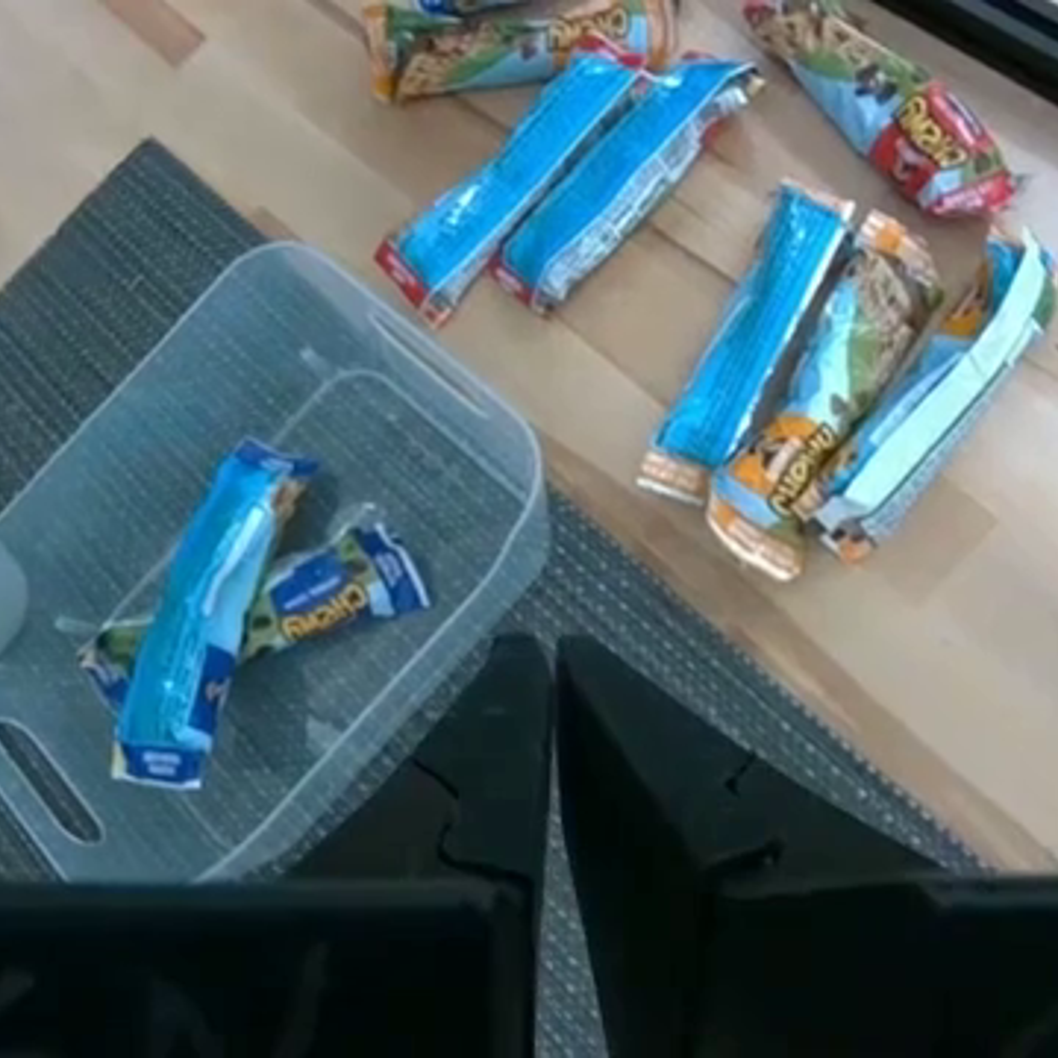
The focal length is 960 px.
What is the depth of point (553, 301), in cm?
37.4
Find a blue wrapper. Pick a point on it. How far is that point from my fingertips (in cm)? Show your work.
Where the fingertips would meet: pixel (569, 687), depth ≈ 10.9 cm
Blue wrapper: pixel (218, 562), depth ≈ 34.3 cm
Ahead = object depth - fingertip depth = 34.3 - 10.9 = 23.4 cm
Right of the fingertips ≈ -10.3 cm
Down from the fingertips ≈ -0.5 cm
Straight-line distance = sqrt(ahead^2 + right^2 + down^2) = sqrt(23.4^2 + (-10.3)^2 + (-0.5)^2) = 25.6 cm
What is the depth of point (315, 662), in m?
0.368
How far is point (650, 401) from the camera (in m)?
0.365
